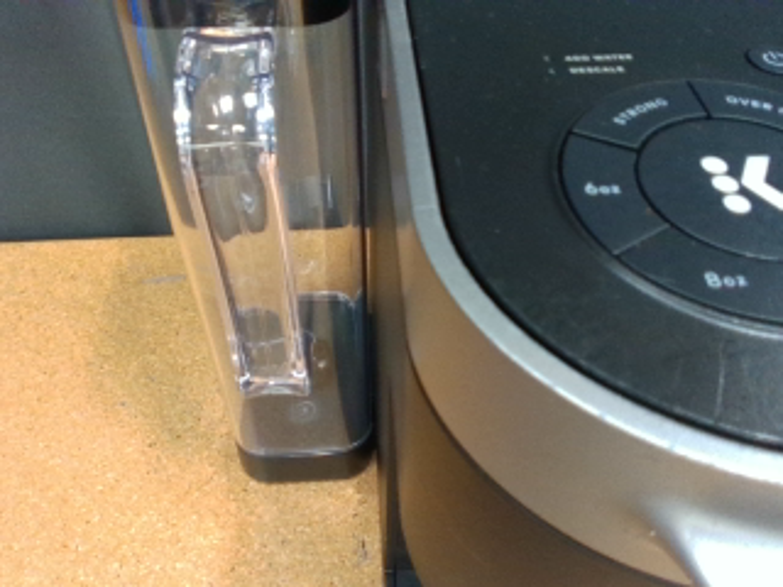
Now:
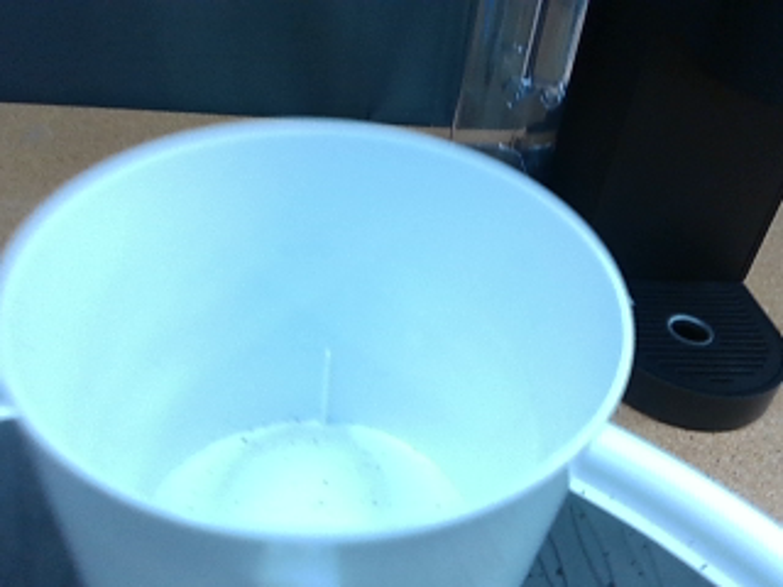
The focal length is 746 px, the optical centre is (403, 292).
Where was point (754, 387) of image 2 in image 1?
out of view
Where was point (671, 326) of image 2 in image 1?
out of view
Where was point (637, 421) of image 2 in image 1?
out of view
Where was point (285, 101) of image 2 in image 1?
[96, 217]
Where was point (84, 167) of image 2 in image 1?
out of view
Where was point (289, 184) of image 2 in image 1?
out of view
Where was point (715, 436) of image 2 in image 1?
out of view
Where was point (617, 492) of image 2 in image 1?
out of view
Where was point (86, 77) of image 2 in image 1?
out of view
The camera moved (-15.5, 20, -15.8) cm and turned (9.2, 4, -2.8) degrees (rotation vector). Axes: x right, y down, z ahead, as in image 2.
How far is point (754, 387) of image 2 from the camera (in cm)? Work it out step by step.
In image 1: out of view, so can't triangulate
Depth ~ 42.7 cm
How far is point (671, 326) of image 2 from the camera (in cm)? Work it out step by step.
In image 1: out of view, so can't triangulate
Depth ~ 46.7 cm
